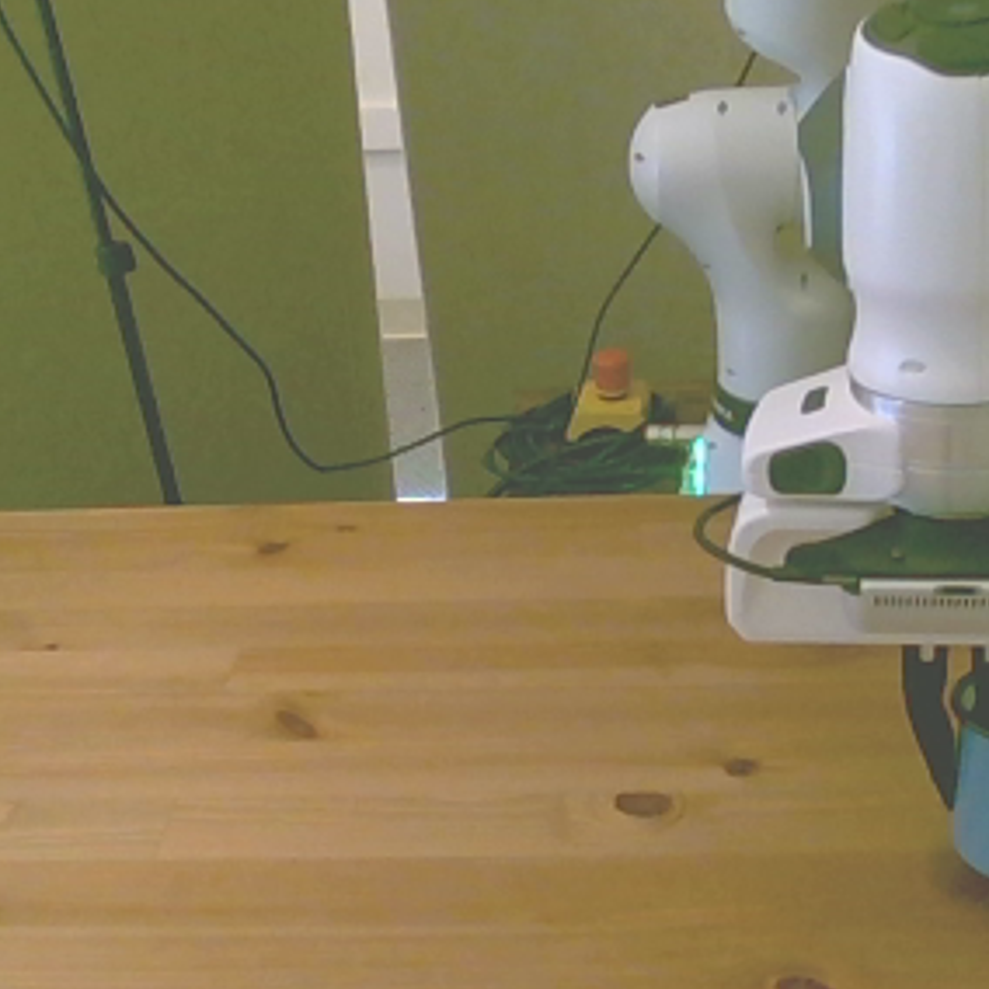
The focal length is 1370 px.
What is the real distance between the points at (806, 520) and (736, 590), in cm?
5.0
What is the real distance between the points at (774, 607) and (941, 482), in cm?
10.5
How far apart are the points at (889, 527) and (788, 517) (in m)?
0.042
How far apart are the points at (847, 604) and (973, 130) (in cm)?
20.8
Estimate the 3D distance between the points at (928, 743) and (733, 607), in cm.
11.4
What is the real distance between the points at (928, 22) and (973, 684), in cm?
27.6
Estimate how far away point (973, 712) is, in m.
0.611
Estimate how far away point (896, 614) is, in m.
0.585
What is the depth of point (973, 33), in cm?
45.5
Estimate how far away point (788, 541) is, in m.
0.581
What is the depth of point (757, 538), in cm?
57.4
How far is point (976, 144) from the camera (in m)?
0.453
